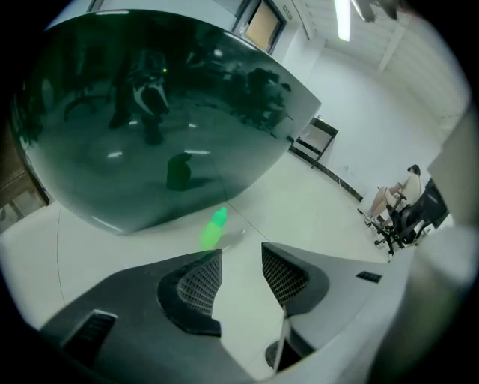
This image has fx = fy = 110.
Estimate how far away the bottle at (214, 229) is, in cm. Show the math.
True span ≈ 4.1 cm
Endpoints: (206, 225), (222, 234)
Span in the image = sqrt((222 - 206)^2 + (234 - 225)^2) = 18 px
Depth = focal length * true span / span in the image = 110 * 4.1 / 18 = 25.1 cm
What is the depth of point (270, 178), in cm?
92.8
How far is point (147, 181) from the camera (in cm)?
18.7
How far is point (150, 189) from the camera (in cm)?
20.8
